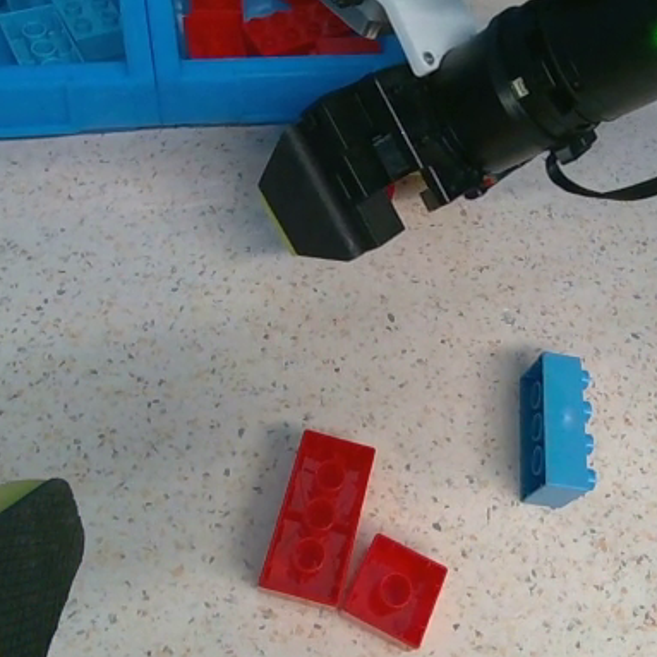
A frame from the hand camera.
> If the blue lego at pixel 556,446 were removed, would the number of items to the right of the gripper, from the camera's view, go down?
yes
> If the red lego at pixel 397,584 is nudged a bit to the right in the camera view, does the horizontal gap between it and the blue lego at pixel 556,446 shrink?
yes
